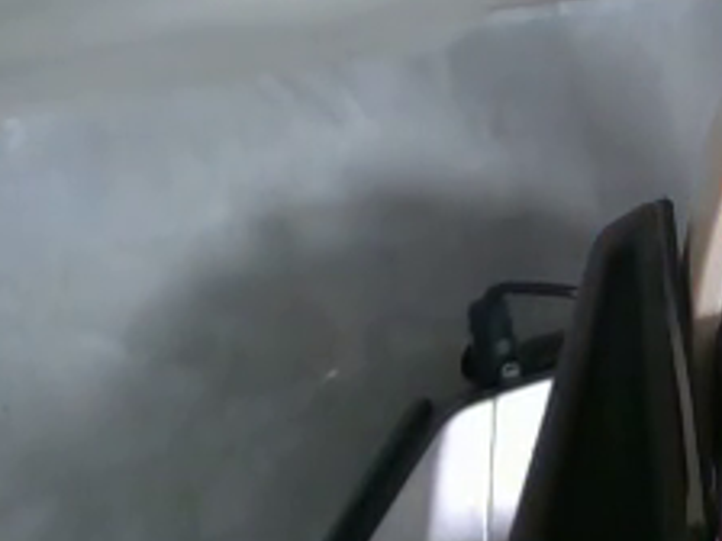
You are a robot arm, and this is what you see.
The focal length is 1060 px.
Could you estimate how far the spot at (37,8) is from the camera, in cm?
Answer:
41.5
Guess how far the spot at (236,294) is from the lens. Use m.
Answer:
0.750
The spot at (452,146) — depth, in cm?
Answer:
77.8
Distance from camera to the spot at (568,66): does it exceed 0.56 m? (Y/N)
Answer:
Y.
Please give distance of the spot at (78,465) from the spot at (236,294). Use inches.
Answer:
5.8
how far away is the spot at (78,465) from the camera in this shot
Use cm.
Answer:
73.3
